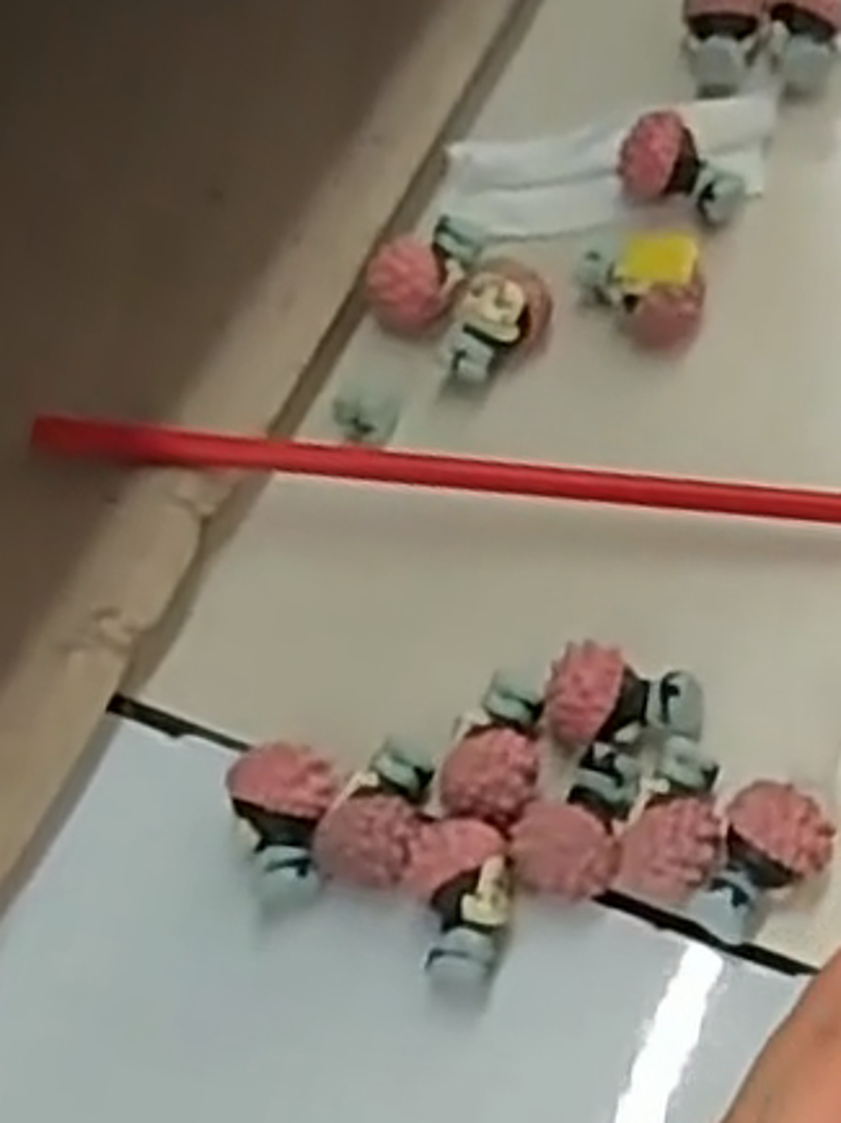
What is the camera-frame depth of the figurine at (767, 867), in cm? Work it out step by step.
Edges: (692, 918), (815, 796)
Actual size parallel to the image plane: about 3.2 cm
Size in the image = sqrt((815 - 692)^2 + (918 - 796)^2) = 173 px
Focal length: about 1680 px
Distance from the camera = focal length * actual size / size in the image = 1680 * 3.2 / 173 = 31.1 cm
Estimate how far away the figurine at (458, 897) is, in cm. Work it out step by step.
Edges: (440, 819), (481, 994)
Actual size parallel to the image plane: about 3.2 cm
Size in the image = sqrt((481 - 440)^2 + (994 - 819)^2) = 180 px
Distance from the camera = focal length * actual size / size in the image = 1680 * 3.2 / 180 = 29.9 cm
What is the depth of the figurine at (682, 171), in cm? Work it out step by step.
Edges: (632, 124), (729, 222)
Actual size parallel to the image plane: about 3.2 cm
Size in the image = sqrt((729 - 632)^2 + (222 - 124)^2) = 138 px
Distance from the camera = focal length * actual size / size in the image = 1680 * 3.2 / 138 = 39.0 cm
